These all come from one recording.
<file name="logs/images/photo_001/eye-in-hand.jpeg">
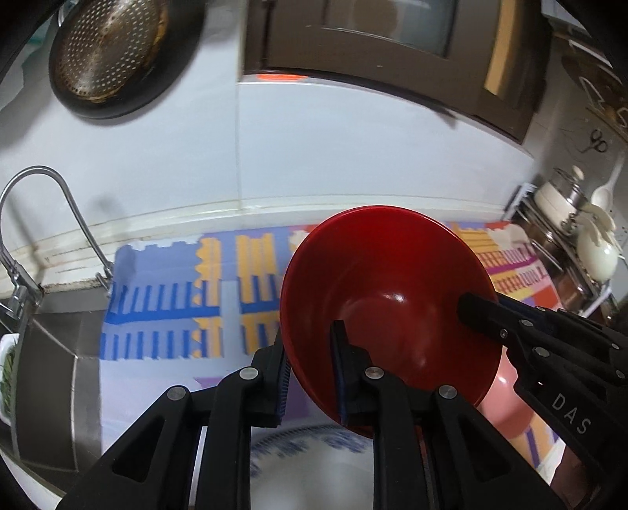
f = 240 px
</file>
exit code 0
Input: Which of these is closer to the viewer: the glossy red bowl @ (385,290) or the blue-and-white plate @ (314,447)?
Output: The glossy red bowl.
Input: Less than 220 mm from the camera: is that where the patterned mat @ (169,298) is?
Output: No.
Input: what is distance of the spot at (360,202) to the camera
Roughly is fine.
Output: Around 422 mm.
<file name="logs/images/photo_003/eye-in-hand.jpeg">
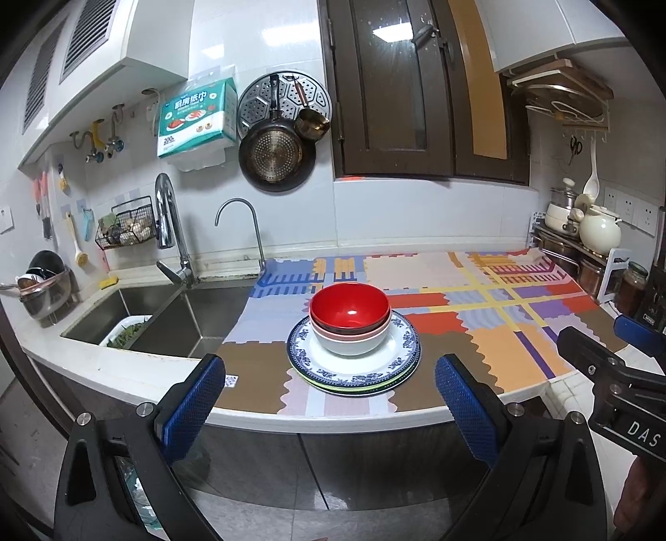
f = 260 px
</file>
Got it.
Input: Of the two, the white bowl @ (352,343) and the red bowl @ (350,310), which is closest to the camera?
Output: The white bowl.
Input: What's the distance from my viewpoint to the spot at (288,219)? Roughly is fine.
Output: Around 772 mm.
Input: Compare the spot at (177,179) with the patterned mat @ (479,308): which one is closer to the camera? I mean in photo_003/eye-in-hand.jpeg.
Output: The patterned mat @ (479,308).
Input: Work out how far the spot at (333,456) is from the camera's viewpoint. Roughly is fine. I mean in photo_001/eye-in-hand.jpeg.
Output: Around 185 mm.
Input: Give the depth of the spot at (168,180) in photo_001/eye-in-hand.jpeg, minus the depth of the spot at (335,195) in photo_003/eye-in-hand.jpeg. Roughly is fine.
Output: -438 mm.
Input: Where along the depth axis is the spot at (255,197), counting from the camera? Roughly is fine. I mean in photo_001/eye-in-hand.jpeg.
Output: Around 367 mm.
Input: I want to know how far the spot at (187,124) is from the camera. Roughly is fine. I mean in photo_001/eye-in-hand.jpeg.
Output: Around 246 mm.
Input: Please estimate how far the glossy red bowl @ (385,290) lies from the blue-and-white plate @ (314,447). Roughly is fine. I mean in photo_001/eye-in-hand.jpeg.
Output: Around 168 mm.
